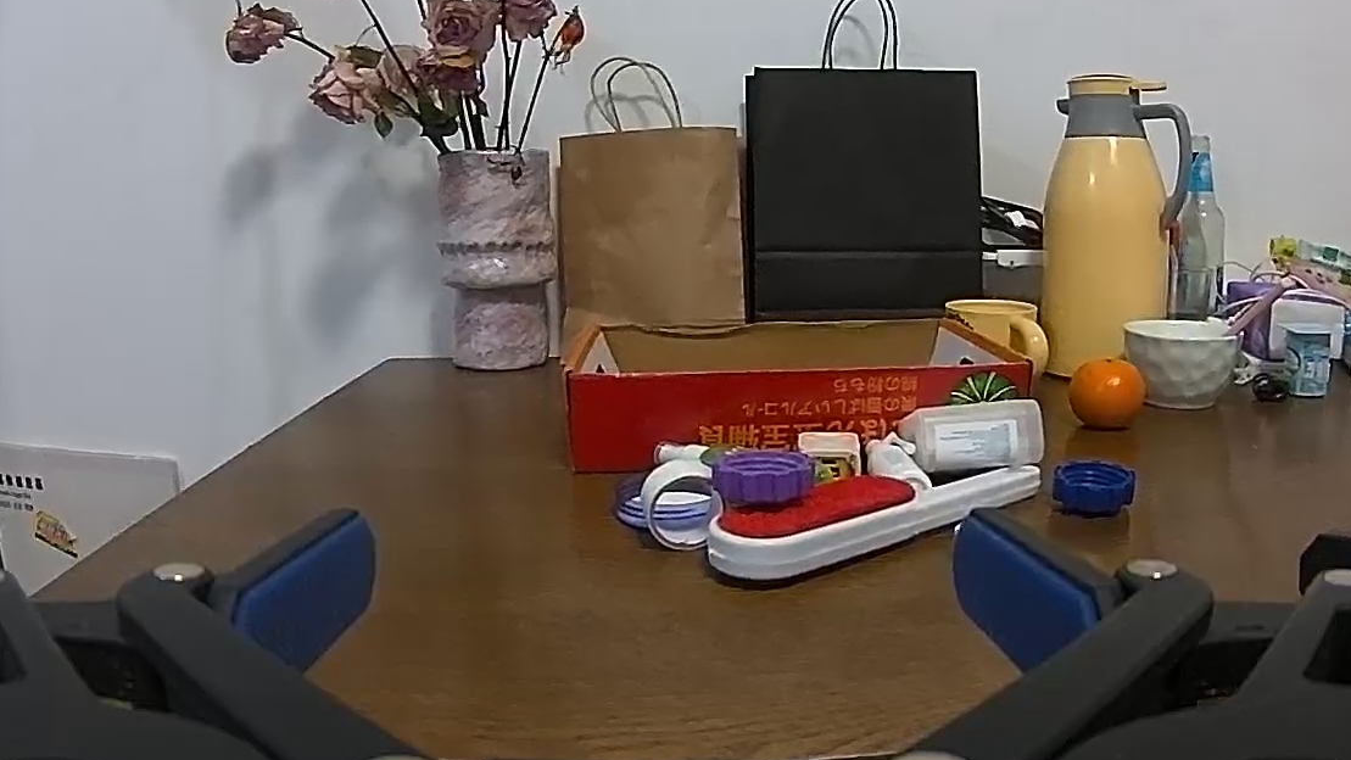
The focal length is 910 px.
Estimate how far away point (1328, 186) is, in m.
1.06
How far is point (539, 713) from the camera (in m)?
0.32
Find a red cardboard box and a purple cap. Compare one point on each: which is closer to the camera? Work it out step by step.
Red cardboard box: pixel (764, 384), depth: about 61.2 cm
Purple cap: pixel (749, 478), depth: about 45.9 cm
Depths: 45.9 < 61.2
Answer: purple cap
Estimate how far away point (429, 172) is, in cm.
108.4
